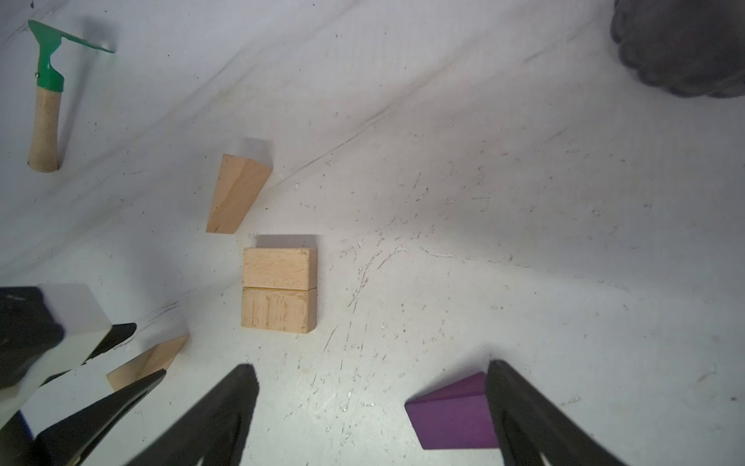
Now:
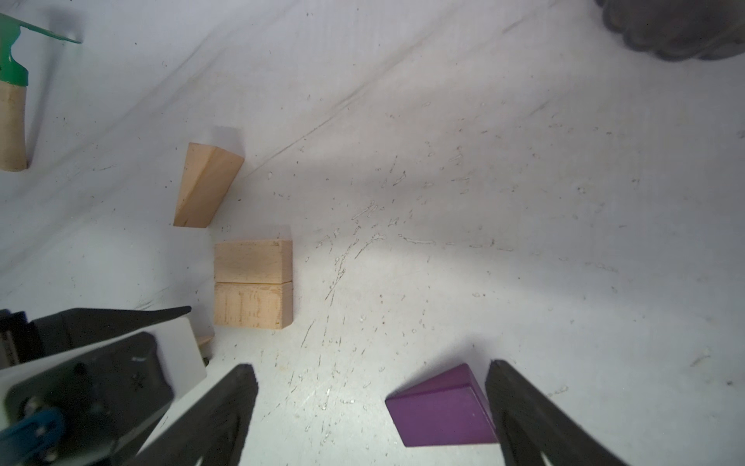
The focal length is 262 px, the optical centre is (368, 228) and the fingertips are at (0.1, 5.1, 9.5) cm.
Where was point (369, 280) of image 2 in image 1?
[391, 290]
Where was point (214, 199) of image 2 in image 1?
[243, 207]
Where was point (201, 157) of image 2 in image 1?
[235, 168]
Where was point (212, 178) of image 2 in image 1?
[243, 188]
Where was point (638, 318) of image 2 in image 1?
[647, 334]
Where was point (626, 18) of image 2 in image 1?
[642, 55]
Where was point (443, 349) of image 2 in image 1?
[462, 358]
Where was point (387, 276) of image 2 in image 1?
[408, 286]
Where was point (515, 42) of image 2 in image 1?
[535, 71]
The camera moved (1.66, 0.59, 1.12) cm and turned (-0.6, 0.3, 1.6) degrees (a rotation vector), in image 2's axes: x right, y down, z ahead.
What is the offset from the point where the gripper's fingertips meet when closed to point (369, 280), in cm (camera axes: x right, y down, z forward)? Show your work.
Same point in image 1: (391, 290)
Lens distortion: small
Corrected for the turn = (391, 290) rotated by (0.6, -0.3, -1.6) degrees = (391, 286)
Disparity in x = 391 - 369 = 22 px
Pixels from centre = 391 - 368 = 23 px
Depth = (focal length * move right - pixels from centre * move ahead) / disparity = (262 * 1.66 - 23 * 1.12) / 22 = (434.92 - 25.76) / 22 = 409.16 / 22 = 18.6 cm
Right of the camera ~ 0.1 cm
Down from the camera ~ 3.4 cm
From the fingertips = (right, down, depth) - fingertips = (0.1, 3.4, 18.6) - (0.1, 5.1, 9.5) = (0.0, -1.7, 9.1) cm
Would the fingertips close on that exact spot? no
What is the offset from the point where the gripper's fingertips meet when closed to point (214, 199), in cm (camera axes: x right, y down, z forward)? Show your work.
Same point in image 1: (243, 207)
Lens distortion: small
Corrected for the turn = (243, 207) rotated by (0.6, -0.3, -1.6) degrees = (241, 208)
Disparity in x = 241 - 214 = 27 px
Pixels from centre = 241 - 368 = -127 px
Depth = (focal length * move right - pixels from centre * move ahead) / disparity = (262 * 1.66 - (-127) * 1.12) / 27 = (434.92 - (-142.24)) / 27 = 577.16 / 27 = 21.4 cm
Right of the camera ~ -12.6 cm
Down from the camera ~ -2.2 cm
From the fingertips = (right, down, depth) - fingertips = (-12.6, -2.2, 21.4) - (0.1, 5.1, 9.5) = (-12.7, -7.3, 11.9) cm
Would the fingertips close on that exact spot? no
